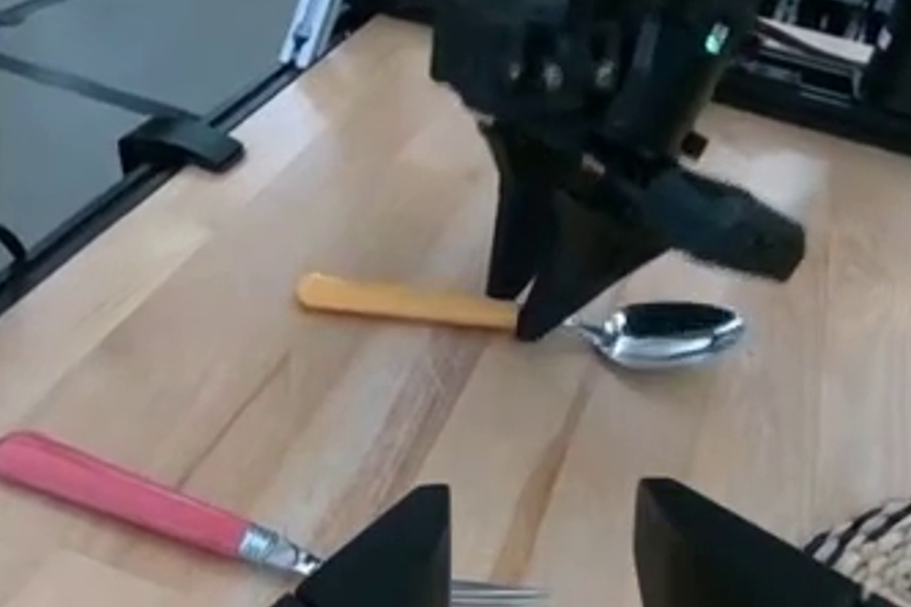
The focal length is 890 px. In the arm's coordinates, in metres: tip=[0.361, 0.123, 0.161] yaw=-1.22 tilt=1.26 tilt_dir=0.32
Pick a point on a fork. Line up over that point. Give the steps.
Fork: at (34, 463)
Where the gripper would land: below the image
Offset right in the image ≈ -0.139 m
Offset up in the image ≈ 0.138 m
Image right, in the arm's axes = (cos(yaw), sin(yaw)) = (cos(-1.22), sin(-1.22)) = (0.344, -0.939)
Image up, in the arm's axes = (-sin(yaw), cos(yaw)) = (0.939, 0.344)
Move = offset right × image right + offset up × image up = -0.139 × (0.344, -0.939) + 0.138 × (0.939, 0.344) = (0.082, 0.178) m
Goal = tip + move = (0.361, 0.123) + (0.082, 0.178) = (0.443, 0.301) m
Distance to move = √(0.082² + 0.178²) = 0.196 m
Lined up to begin with (within 0.02 m)? 0.196 ≥ 0.02, so no
